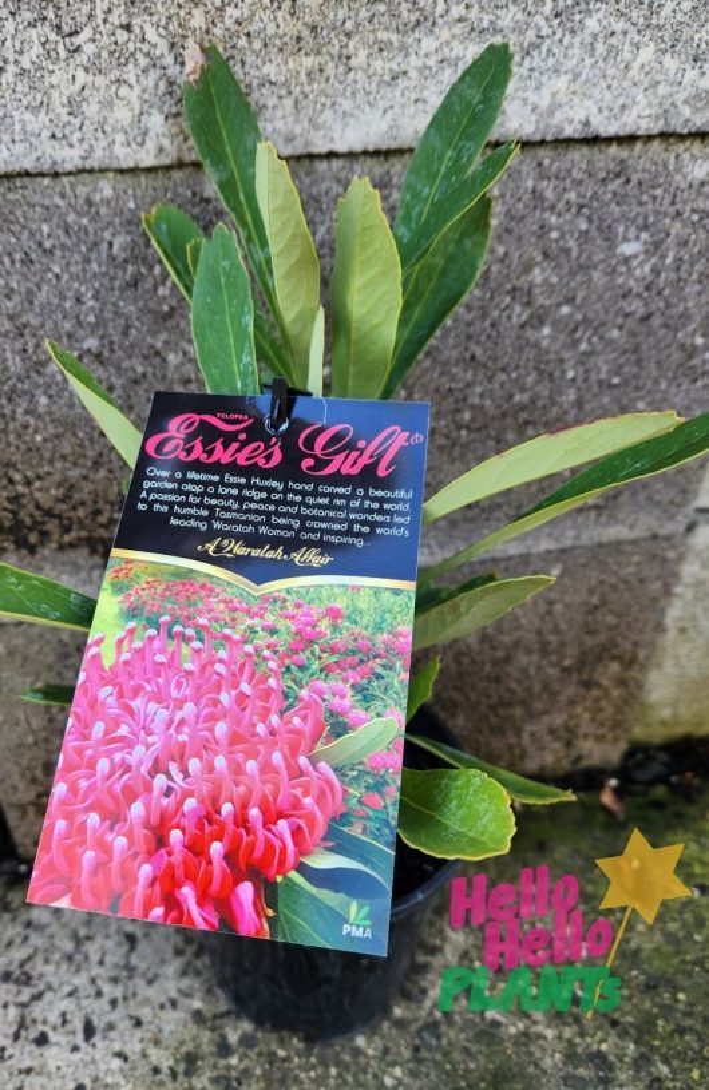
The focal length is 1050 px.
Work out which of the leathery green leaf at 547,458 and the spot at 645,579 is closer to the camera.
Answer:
The leathery green leaf at 547,458 is the nearer one.
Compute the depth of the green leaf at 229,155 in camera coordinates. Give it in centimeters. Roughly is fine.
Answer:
Looks like 30 centimeters.
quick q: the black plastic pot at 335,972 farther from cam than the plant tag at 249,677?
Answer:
yes
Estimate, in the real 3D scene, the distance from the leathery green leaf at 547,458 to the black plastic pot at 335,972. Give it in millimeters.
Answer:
~193 millimeters
